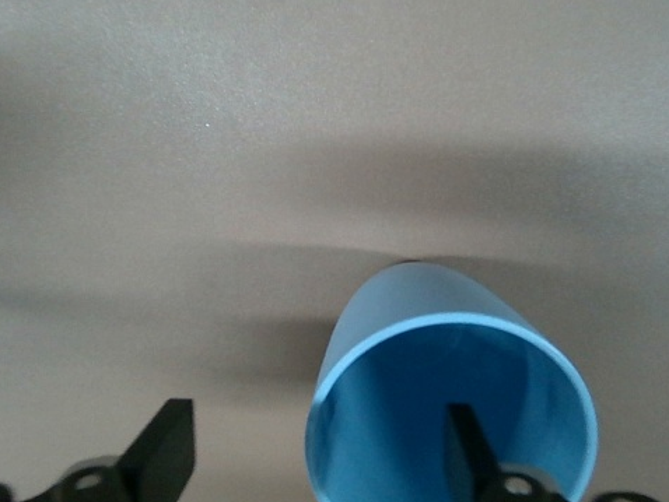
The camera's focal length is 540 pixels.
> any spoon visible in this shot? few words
No, no spoon visible.
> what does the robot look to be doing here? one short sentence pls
The gripper seems to be lined up to grasp a blue cup, with one finger over or inside its opening.
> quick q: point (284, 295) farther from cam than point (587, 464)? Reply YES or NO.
YES
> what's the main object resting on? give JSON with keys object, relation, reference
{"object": "blue cup", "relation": "on", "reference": "plain grey surface"}
